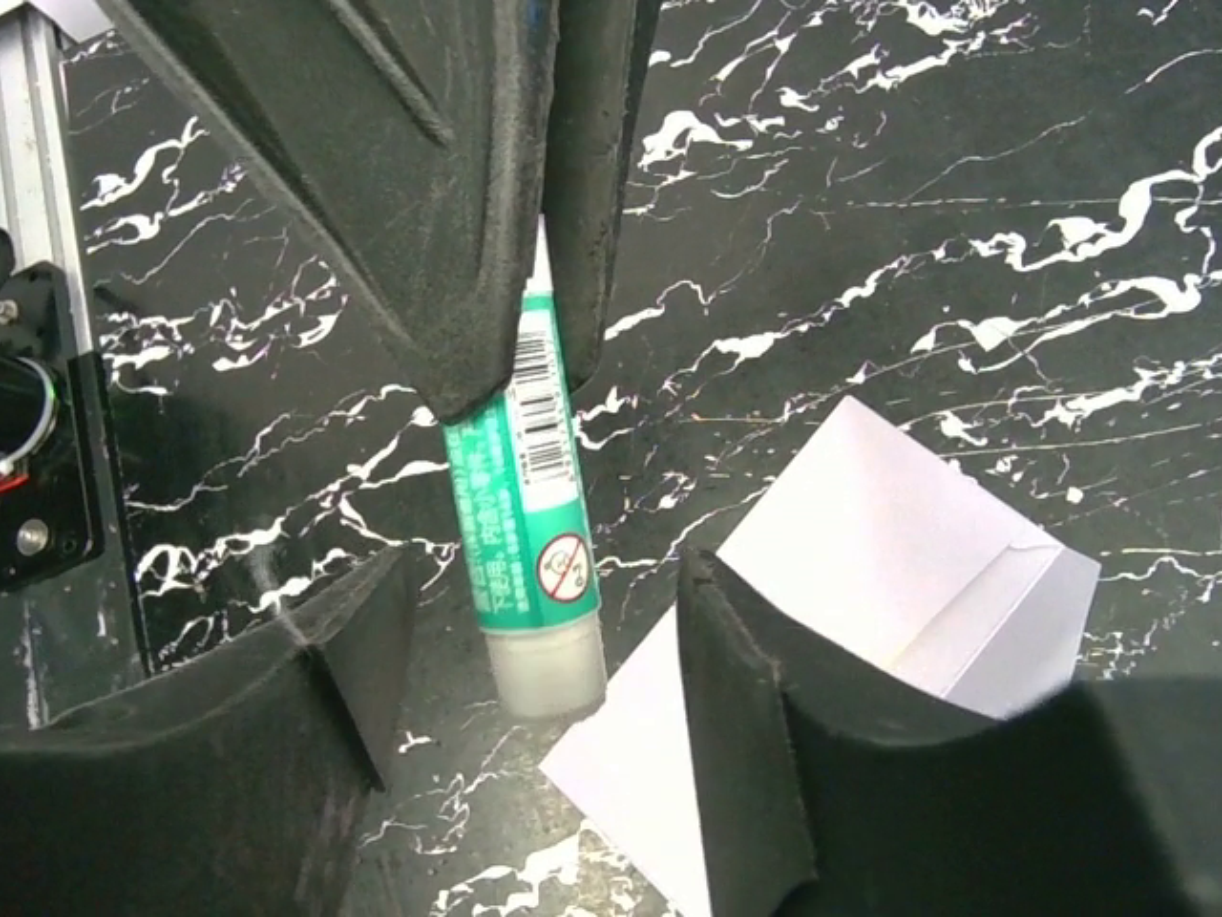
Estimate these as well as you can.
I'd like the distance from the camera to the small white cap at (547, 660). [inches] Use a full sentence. The estimated depth of the small white cap at (547, 660) from the camera is 4.8 inches.
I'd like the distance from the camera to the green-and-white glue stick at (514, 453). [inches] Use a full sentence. The estimated depth of the green-and-white glue stick at (514, 453) from the camera is 4.6 inches.
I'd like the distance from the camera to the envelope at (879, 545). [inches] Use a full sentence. The estimated depth of the envelope at (879, 545) from the camera is 14.2 inches.
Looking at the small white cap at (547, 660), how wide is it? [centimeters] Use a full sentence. For the small white cap at (547, 660), the width is 1.7 centimeters.
